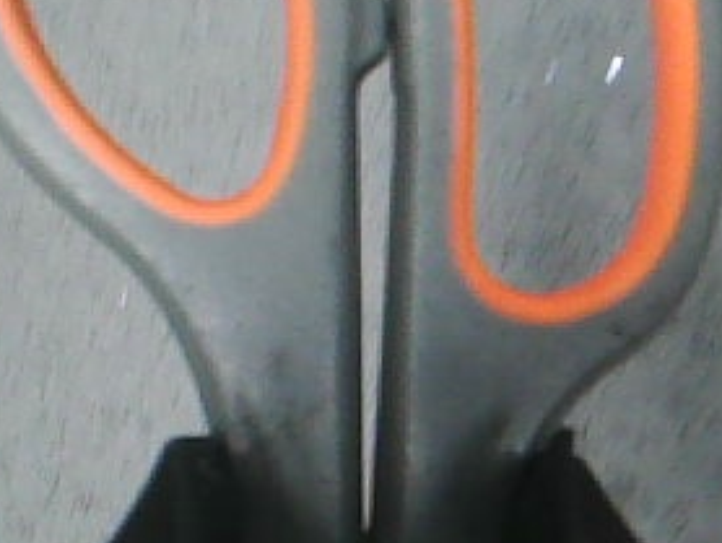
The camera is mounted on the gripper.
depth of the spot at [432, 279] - 112 millimetres
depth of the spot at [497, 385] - 112 millimetres
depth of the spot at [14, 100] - 109 millimetres
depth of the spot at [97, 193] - 110 millimetres
